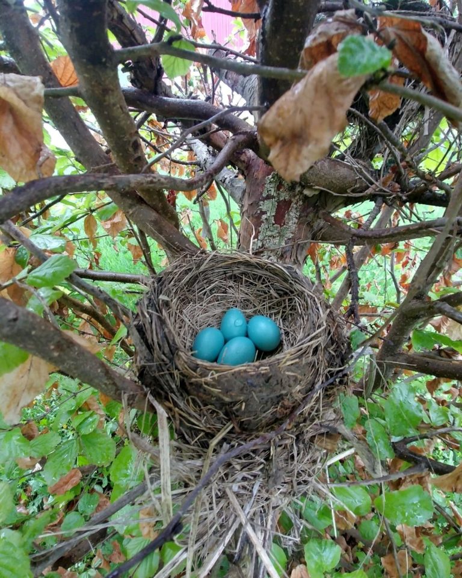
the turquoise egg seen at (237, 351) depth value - 29.5 centimeters.
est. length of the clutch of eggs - 6.0 centimeters.
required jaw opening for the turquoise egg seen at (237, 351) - 1.7 centimeters.
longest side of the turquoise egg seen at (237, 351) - 2.5 centimeters.
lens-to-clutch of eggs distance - 30.4 centimeters.
